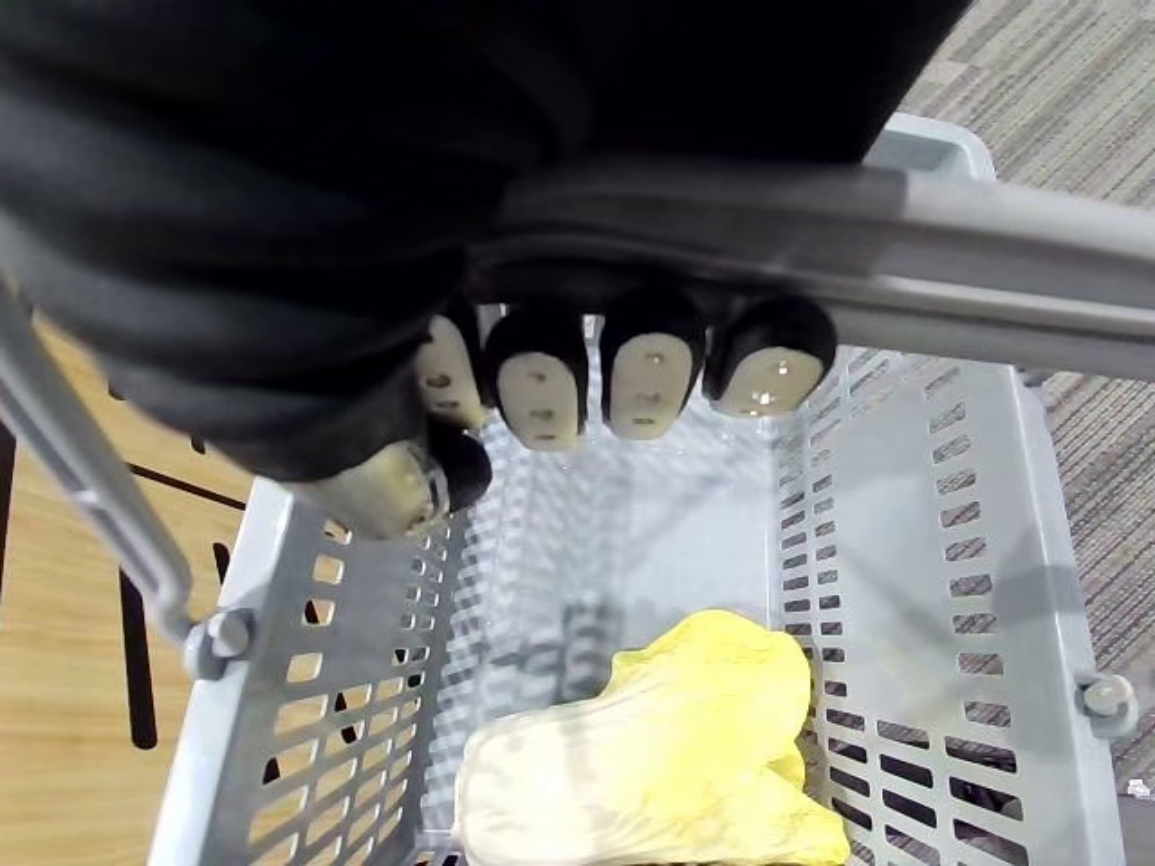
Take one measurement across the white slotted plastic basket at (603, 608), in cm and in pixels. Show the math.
True size ≈ 24.1 cm
Edge pixels: (248, 608), (1081, 608)
Size in pixels = 1081 - 248 = 833 px
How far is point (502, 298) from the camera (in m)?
0.086
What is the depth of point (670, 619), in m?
0.340
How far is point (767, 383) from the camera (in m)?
0.091
